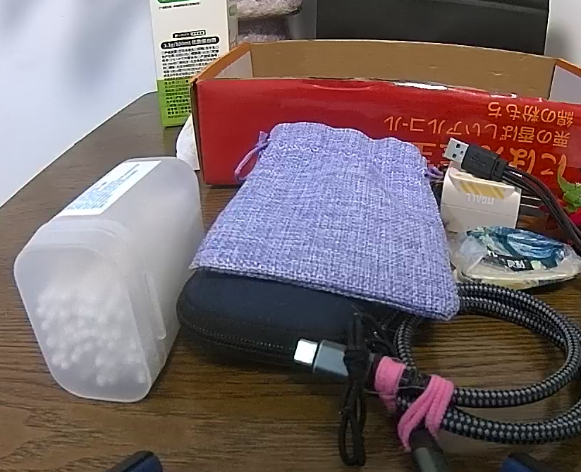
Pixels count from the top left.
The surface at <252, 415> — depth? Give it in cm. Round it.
Roughly 17 cm
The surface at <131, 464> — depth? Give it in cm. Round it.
Roughly 12 cm
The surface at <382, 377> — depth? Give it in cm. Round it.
Roughly 16 cm
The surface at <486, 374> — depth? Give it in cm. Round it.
Roughly 18 cm
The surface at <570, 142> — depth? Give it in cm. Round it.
Roughly 31 cm
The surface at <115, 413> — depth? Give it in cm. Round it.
Roughly 18 cm
